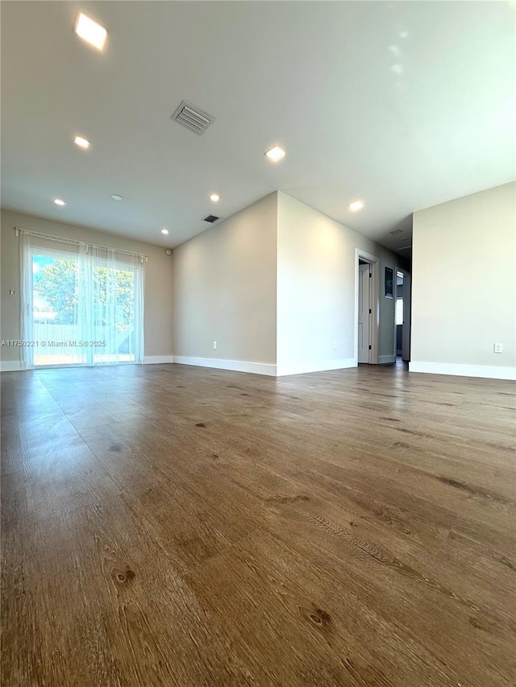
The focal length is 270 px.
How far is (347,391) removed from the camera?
8.32ft

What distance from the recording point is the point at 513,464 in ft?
3.38

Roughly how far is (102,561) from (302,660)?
43cm

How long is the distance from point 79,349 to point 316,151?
4.79 meters

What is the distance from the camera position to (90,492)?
0.83 meters

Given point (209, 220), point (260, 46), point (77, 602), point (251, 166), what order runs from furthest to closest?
point (209, 220) → point (251, 166) → point (260, 46) → point (77, 602)

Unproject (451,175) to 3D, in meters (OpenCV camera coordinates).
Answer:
(2.29, -2.00, 3.22)

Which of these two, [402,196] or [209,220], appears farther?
[209,220]

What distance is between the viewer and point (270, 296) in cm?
365

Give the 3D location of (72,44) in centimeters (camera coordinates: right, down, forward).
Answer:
(-121, -196, 177)

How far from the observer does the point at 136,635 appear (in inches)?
16.4

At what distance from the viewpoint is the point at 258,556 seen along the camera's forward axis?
588mm

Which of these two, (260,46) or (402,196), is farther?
(402,196)

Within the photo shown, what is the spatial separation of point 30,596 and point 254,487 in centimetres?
55

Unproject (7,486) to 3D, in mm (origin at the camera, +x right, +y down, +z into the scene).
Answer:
(-786, 451, 851)

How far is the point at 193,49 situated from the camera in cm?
179

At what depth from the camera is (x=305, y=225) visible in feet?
13.0

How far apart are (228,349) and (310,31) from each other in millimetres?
3513

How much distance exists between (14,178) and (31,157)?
0.68 metres

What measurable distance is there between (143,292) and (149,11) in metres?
4.47

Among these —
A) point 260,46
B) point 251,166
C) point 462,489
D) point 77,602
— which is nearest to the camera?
point 77,602

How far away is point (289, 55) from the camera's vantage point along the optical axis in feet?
5.96

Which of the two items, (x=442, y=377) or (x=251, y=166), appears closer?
(x=251, y=166)
